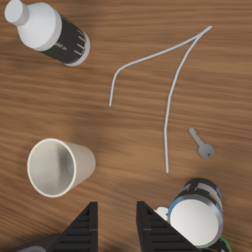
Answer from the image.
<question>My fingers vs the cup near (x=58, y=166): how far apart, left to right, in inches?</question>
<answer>left: 3.1 inches</answer>
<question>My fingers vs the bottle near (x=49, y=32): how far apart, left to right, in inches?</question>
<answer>left: 3.2 inches</answer>
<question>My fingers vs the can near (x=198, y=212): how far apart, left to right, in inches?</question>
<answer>right: 3.5 inches</answer>
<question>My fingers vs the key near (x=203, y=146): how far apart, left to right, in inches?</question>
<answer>right: 5.6 inches</answer>
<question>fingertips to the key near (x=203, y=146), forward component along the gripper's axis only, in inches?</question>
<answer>about 8.2 inches</answer>
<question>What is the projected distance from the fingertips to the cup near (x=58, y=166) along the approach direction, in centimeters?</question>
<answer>about 26.0 centimeters</answer>
